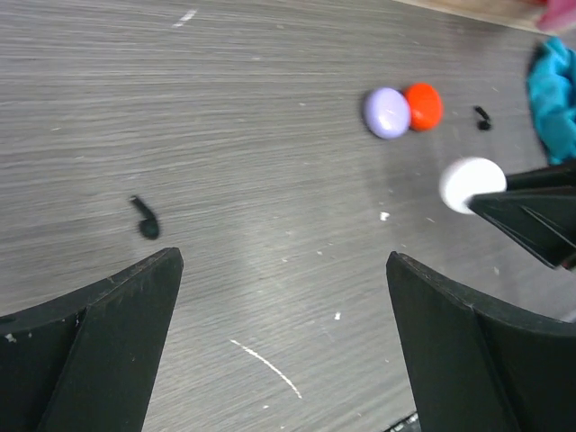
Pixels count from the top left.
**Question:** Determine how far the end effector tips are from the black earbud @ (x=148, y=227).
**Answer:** That's about 125 millimetres.

